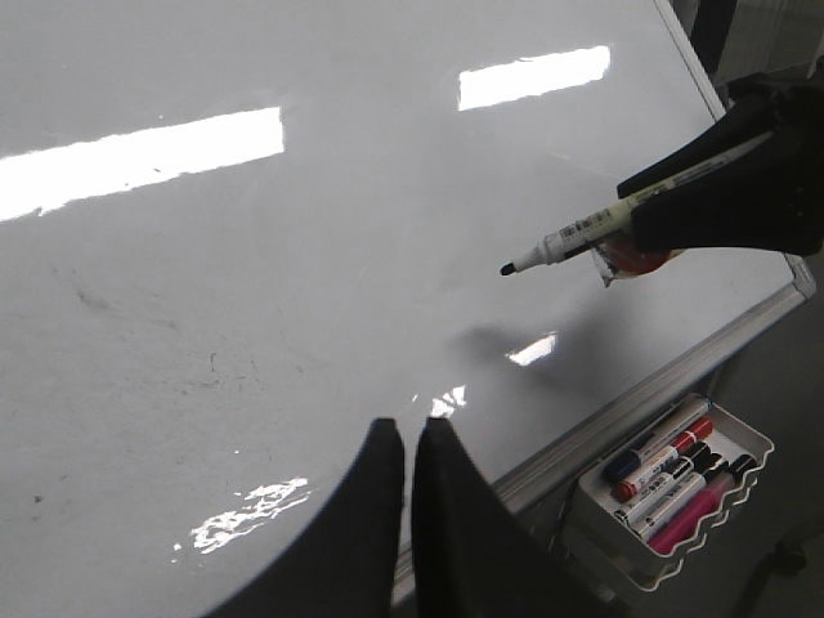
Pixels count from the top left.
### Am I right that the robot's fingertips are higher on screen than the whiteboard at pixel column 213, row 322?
No

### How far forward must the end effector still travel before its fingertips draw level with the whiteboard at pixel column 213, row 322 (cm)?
14 centimeters

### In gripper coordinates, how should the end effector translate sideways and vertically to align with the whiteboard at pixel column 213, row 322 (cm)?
Left by 8 centimeters and down by 4 centimeters

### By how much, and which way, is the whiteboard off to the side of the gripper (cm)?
Left by 8 centimeters

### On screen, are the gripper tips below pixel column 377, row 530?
No

